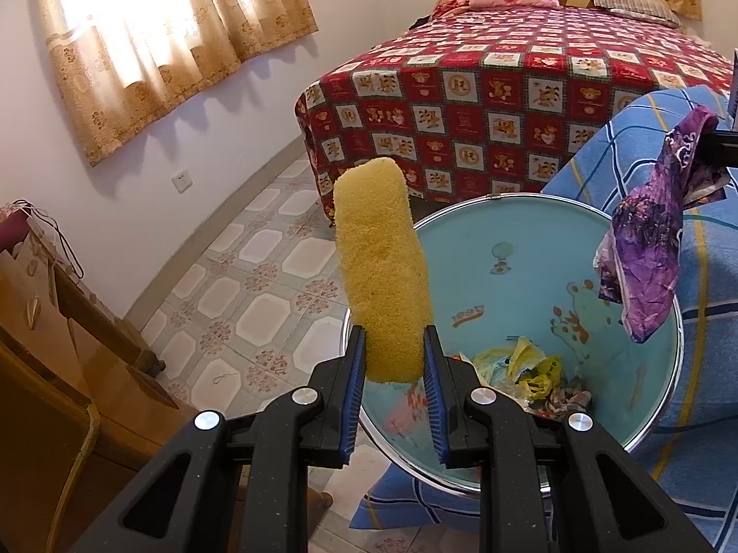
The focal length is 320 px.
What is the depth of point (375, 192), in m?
0.120
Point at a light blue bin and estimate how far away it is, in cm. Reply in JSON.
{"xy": [510, 260], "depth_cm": 28.9}
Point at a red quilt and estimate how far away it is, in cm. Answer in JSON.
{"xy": [480, 102], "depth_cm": 66.5}
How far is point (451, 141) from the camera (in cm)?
78.5
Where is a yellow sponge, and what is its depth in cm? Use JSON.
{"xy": [382, 255], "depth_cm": 11.7}
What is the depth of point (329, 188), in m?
1.087
